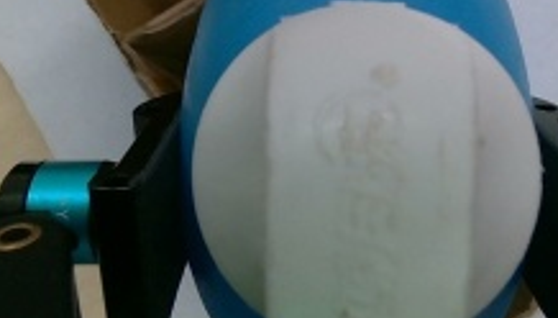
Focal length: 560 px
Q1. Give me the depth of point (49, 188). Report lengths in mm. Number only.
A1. 83

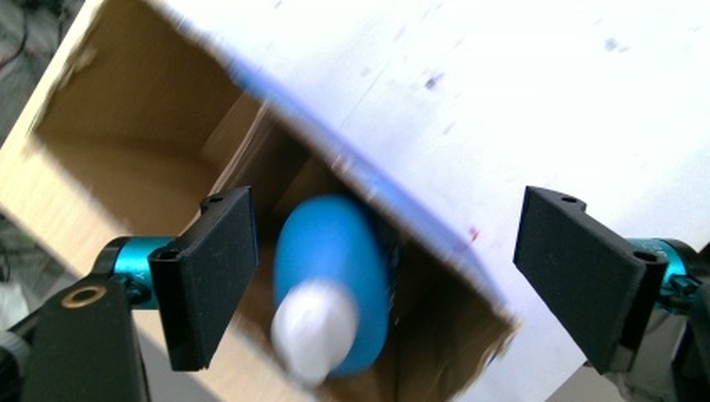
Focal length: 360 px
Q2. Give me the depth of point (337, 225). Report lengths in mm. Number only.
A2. 177

